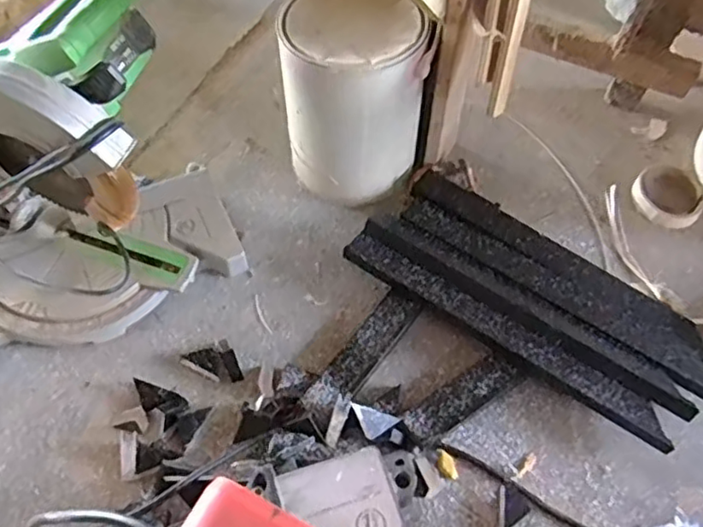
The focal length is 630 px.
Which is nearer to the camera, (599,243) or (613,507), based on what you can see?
(613,507)

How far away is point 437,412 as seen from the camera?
0.686 m

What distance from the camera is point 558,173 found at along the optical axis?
0.889 m

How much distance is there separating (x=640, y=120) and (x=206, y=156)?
632 millimetres

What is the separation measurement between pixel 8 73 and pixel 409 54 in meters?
0.395

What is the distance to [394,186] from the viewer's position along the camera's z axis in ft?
2.801

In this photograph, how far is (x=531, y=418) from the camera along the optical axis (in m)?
0.702

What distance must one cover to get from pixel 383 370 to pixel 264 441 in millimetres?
155

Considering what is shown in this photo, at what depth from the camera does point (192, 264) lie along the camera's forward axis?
762 millimetres

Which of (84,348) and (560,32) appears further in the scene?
(560,32)

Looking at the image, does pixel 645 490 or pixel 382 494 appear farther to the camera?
pixel 645 490

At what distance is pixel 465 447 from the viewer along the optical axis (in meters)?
0.685

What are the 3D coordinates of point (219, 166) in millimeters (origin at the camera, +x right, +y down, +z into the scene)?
(-184, -135, 883)

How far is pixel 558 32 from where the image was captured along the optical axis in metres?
0.878

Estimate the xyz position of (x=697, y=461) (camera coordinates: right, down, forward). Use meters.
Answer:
(0.366, 0.210, 0.677)

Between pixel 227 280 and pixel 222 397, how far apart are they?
15.5 centimetres

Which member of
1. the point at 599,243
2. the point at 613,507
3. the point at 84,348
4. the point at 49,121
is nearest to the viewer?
the point at 49,121

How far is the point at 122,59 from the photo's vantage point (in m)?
0.675

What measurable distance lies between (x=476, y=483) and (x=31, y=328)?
0.526m

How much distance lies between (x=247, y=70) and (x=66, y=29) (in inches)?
18.73

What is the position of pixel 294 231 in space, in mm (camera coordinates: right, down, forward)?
(-76, -41, 831)

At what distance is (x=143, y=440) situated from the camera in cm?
67.4

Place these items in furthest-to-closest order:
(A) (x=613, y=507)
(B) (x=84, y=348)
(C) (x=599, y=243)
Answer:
1. (C) (x=599, y=243)
2. (B) (x=84, y=348)
3. (A) (x=613, y=507)
